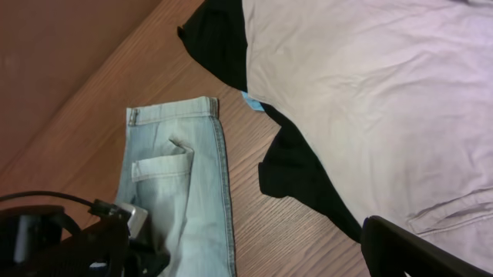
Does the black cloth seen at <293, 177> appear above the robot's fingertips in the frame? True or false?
True.
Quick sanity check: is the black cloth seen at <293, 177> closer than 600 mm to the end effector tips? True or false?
True.
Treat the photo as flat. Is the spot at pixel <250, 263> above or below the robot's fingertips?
Below.
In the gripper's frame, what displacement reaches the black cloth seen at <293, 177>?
67 mm to the right, then 123 mm down, then 221 mm forward.
